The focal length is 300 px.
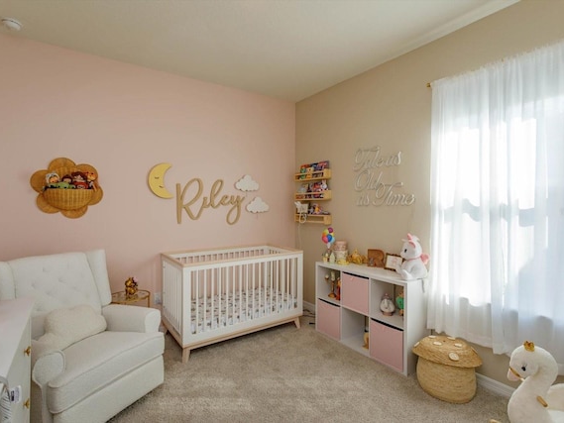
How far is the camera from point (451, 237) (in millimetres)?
2225

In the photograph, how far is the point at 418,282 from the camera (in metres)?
2.36

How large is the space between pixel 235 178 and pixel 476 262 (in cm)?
245

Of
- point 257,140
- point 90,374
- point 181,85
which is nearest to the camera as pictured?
point 90,374

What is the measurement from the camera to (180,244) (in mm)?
3135

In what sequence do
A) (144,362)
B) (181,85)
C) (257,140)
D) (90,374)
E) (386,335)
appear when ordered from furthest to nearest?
(257,140) → (181,85) → (386,335) → (144,362) → (90,374)

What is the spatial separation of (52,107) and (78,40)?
586 millimetres

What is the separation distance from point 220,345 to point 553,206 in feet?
8.71

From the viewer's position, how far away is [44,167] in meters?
2.47

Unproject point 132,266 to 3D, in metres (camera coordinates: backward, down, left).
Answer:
(-2.86, 0.53, 1.42)

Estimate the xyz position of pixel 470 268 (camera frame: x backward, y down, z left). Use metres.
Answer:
(-2.14, 0.41, -1.33)

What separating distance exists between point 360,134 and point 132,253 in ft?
8.23

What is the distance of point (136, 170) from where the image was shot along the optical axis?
9.46 ft

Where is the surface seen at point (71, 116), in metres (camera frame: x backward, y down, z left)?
(-2.57, -0.81, 1.79)

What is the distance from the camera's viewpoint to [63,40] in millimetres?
2409

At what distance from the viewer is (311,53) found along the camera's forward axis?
266 centimetres

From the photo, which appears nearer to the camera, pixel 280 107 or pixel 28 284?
pixel 28 284

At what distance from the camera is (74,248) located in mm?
2612

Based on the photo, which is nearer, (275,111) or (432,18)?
(432,18)

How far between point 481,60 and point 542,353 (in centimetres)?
185

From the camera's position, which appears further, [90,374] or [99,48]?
[99,48]

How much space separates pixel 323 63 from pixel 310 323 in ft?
8.63

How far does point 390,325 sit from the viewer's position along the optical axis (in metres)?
2.44
